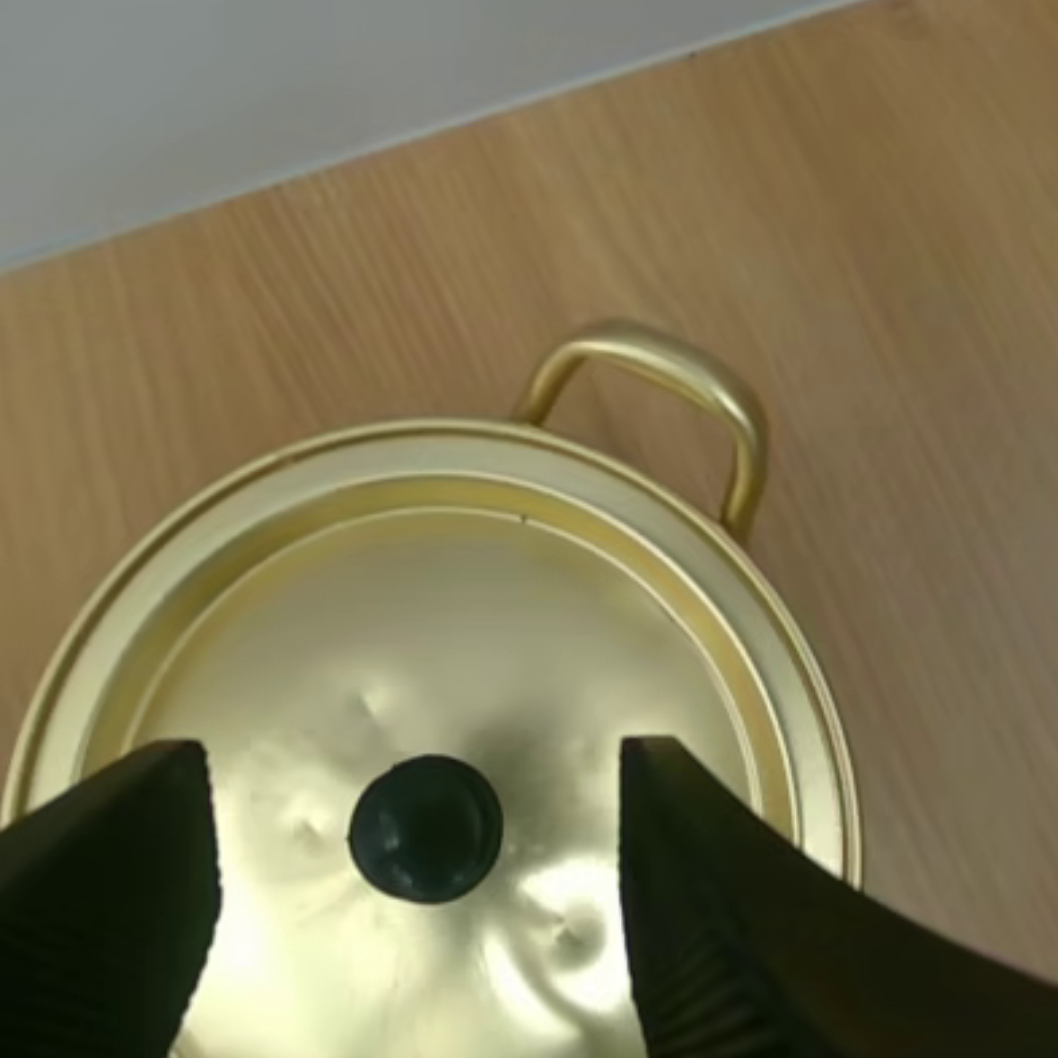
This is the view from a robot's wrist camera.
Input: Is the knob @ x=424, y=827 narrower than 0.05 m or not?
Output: Yep
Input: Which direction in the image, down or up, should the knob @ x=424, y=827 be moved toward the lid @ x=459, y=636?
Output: up
